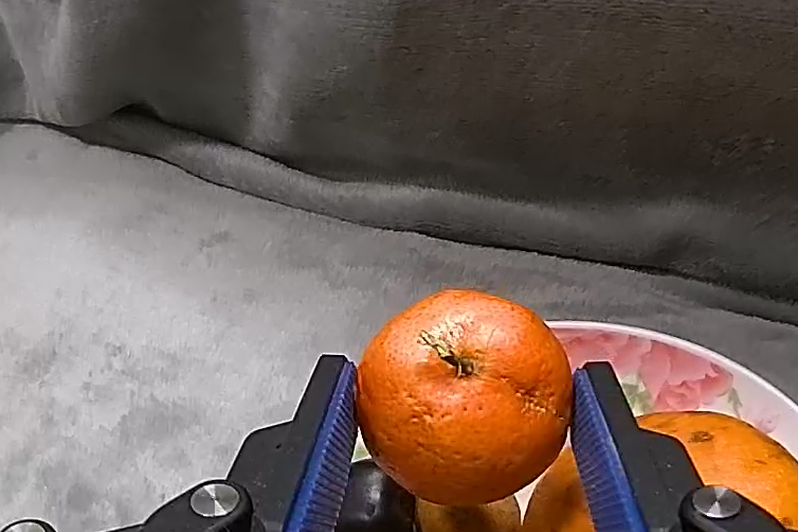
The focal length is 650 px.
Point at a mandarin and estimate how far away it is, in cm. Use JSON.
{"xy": [461, 396], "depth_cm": 10.6}
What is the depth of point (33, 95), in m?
0.353
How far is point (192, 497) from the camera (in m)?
0.076
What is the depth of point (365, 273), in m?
0.253
